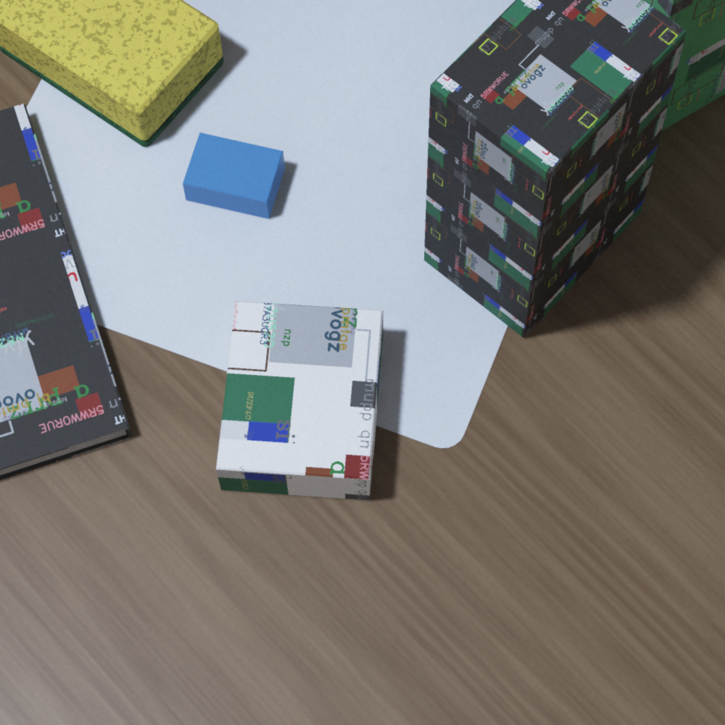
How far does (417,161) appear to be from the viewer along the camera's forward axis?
1.014 meters

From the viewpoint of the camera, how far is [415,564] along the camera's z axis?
0.929m

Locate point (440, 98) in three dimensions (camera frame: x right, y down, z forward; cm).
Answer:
(3.3, -11.3, 83.9)

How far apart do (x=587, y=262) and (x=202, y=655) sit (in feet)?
0.887

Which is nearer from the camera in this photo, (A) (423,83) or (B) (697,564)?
(B) (697,564)

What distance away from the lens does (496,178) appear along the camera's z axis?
0.858 metres

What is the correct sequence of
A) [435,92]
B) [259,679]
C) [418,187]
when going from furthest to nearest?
[418,187] > [259,679] > [435,92]

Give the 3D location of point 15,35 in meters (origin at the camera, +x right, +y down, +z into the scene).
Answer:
(-0.178, -0.168, 1.009)

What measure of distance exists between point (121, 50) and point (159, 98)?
1.27 inches

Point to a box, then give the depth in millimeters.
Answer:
(301, 400), 929 millimeters

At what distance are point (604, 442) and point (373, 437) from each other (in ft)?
0.370

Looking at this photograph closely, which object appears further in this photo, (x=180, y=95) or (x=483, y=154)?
(x=180, y=95)

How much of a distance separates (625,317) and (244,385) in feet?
0.639

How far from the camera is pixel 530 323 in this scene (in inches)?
37.97

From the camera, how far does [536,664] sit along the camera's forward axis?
909 millimetres

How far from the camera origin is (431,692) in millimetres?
904

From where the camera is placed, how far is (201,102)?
1.030 m

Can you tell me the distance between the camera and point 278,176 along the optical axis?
0.998 metres
